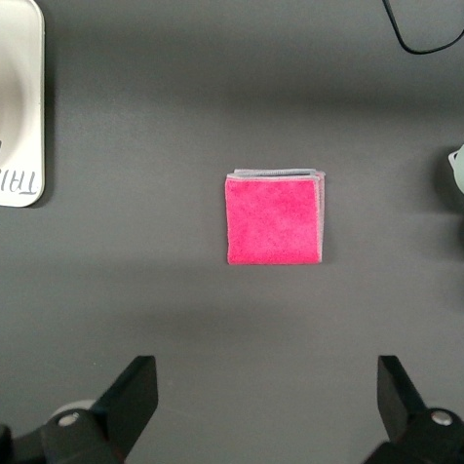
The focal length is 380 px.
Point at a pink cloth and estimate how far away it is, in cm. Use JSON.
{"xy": [274, 209], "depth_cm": 47.9}
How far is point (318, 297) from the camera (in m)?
0.507
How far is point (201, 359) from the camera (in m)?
0.523
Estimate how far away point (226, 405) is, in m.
0.531
